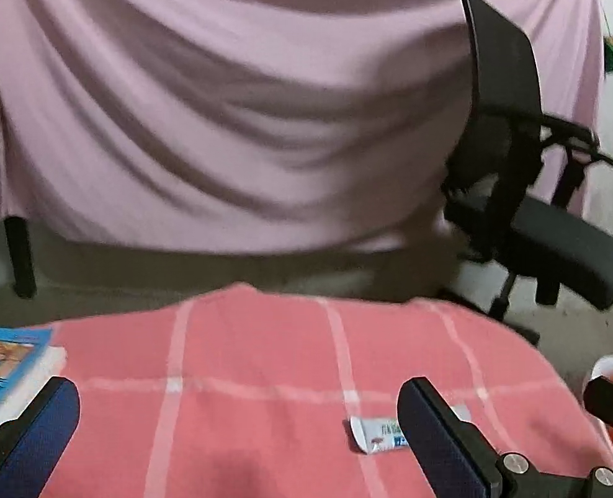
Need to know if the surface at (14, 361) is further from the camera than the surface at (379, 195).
no

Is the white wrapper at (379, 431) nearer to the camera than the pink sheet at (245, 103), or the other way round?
the white wrapper

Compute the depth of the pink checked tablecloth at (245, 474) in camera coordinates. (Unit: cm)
about 15.1 cm

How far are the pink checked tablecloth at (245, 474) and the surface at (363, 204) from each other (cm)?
about 88.9 cm

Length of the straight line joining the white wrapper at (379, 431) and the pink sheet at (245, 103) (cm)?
about 77.6 cm

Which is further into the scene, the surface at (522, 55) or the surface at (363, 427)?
the surface at (522, 55)

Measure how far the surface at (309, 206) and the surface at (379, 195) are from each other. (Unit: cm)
about 19.3 cm

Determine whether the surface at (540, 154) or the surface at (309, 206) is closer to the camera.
the surface at (540, 154)

